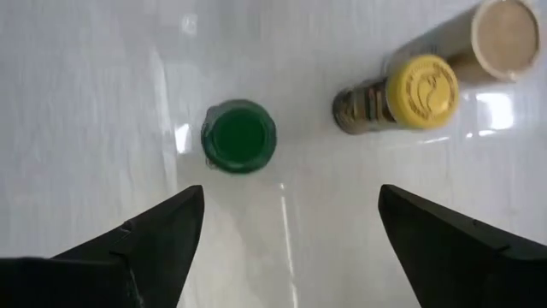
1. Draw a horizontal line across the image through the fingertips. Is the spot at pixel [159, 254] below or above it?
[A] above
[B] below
B
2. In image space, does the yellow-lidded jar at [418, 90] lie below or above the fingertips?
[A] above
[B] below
A
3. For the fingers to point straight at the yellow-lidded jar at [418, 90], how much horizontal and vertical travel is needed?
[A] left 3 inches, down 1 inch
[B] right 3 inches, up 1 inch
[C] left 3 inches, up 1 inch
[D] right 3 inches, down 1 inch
B
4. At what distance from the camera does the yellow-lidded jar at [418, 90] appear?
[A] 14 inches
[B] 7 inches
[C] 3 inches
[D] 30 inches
B
